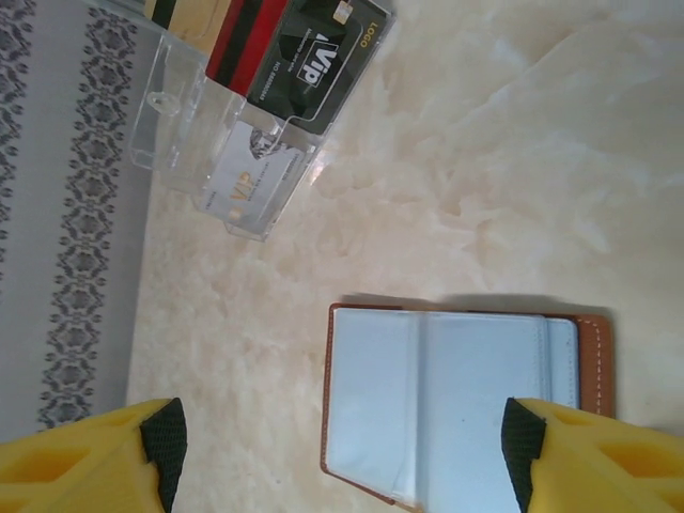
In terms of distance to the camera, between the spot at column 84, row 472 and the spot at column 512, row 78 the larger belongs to the spot at column 512, row 78.
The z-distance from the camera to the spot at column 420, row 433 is 204 millimeters.
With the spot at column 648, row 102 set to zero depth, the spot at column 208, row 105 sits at 164 millimeters.
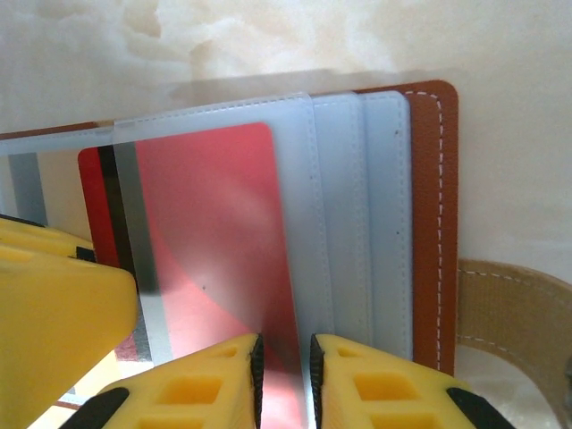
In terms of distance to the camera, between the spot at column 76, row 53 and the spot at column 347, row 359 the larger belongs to the spot at column 76, row 53.
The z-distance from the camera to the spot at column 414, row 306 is 83 millimeters.
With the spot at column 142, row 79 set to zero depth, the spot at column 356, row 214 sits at -24 millimeters.
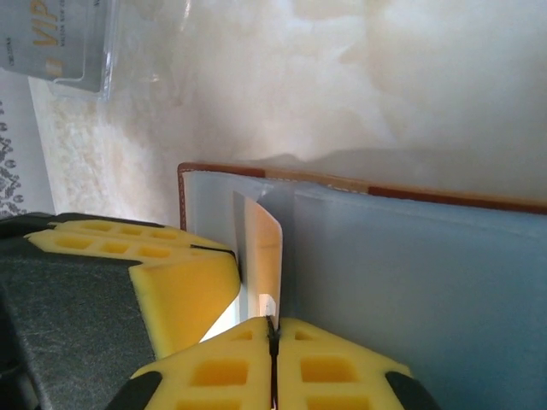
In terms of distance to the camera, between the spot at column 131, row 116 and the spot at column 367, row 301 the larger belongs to the spot at column 131, row 116.
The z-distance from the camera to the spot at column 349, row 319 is 85 millimeters.
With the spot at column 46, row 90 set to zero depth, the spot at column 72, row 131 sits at -59 millimeters.
